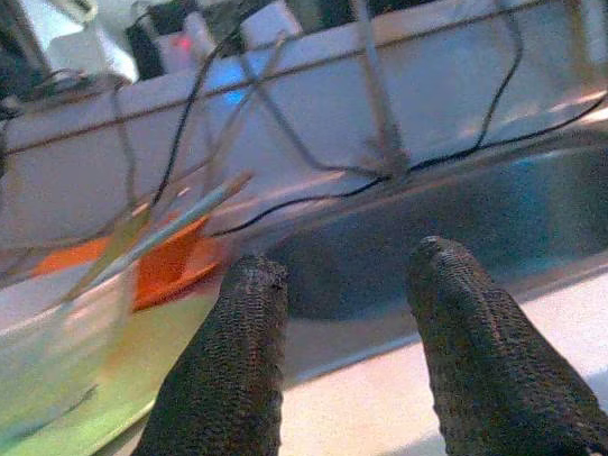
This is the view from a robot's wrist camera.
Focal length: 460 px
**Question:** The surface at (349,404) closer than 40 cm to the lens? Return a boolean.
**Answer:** true

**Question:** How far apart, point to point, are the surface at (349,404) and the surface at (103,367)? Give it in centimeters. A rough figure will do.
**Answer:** That's roughly 18 cm.

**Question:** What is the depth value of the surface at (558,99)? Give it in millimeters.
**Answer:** Maybe 721 mm.

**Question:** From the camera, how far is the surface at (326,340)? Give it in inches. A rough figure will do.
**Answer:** Looks like 10 in.

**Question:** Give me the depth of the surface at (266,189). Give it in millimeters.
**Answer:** That's 674 mm.

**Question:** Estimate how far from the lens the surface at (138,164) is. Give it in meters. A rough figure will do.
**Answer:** Roughly 0.63 m from the viewpoint.

